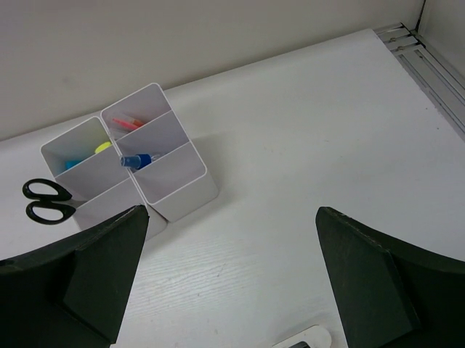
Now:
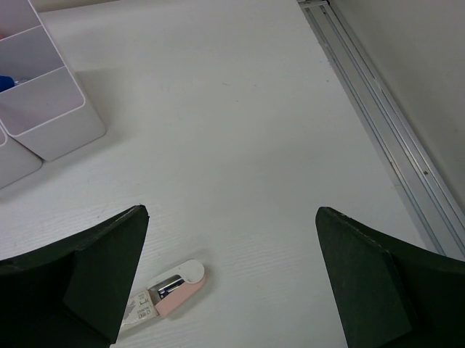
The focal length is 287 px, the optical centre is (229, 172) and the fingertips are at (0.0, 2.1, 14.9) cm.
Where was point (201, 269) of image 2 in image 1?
[328, 337]
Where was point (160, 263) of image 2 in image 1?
[281, 326]
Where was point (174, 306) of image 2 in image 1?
out of view
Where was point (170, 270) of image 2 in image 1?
[295, 335]
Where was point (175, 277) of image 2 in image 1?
[301, 343]
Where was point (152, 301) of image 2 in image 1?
out of view
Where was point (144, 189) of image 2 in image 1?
[256, 249]
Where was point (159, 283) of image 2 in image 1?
out of view
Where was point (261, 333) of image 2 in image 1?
out of view
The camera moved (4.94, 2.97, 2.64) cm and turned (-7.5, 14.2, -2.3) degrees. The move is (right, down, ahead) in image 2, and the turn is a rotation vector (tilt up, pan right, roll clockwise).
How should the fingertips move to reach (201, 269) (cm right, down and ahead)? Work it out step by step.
Match in image 1: (328, 337)
Lens distortion: small
Without the rotation = (328, 337) rotated by (7.5, -14.2, 2.3) degrees = (244, 286)
Parallax in x = 244 − 201 = 43 px
Pixels from centre = 244 − 229 = 15 px
Depth = (focal length × move right − pixels from centre × move ahead) ÷ parallax = (287 × 4.94 − 15 × 2.64) ÷ 43 = (1417.78 − 39.6) ÷ 43 = 1378.18 ÷ 43 = 32.1 cm
Right of the camera = (x − centre x) × depth ÷ focal length = (201 − 229) × 32.1 ÷ 287 = -3.1 cm
Down from the camera = (y − centre y) × depth ÷ focal length = (269 − 172) × 32.1 ÷ 287 = 10.8 cm
Offset = (right, down, depth) − fingertips = (-3.1, 10.8, 32.1) − (0.0, 2.1, 14.9) = (-3.1, 8.7, 17.2) cm
Is that point where the fingertips would close? no
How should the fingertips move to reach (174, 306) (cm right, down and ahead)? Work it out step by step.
Match in image 1: out of view, so can't triangulate
Depth ≈ 29.9 cm
Right of the camera ≈ -5.9 cm
Down from the camera ≈ 14.1 cm
Offset = (right, down, depth) − fingertips = (-5.9, 14.1, 29.9) − (0.0, 2.1, 14.9) = (-5.9, 12.0, 15.0) cm
Is that point where the fingertips would close? no
